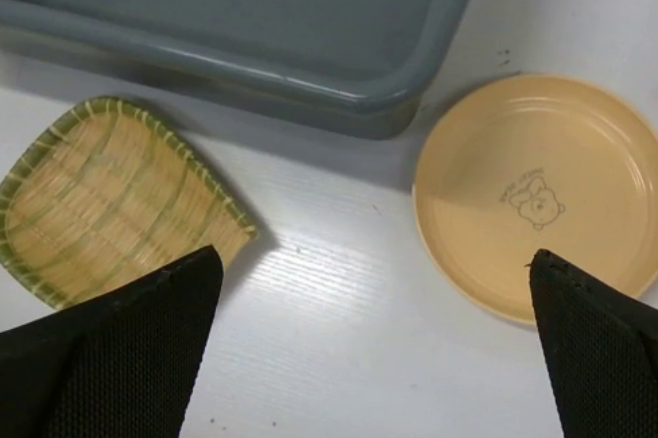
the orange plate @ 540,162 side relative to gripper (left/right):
Right.
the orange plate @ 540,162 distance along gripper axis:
0.214 metres.
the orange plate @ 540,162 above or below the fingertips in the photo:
Above.
